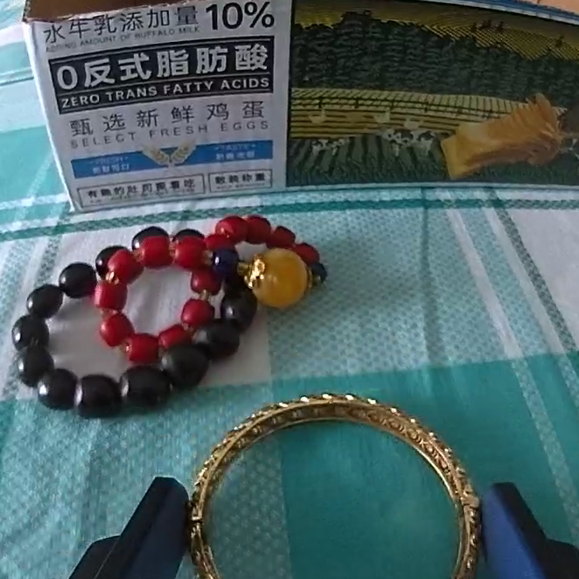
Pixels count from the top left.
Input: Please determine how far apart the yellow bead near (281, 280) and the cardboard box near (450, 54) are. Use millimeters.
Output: ~103 mm
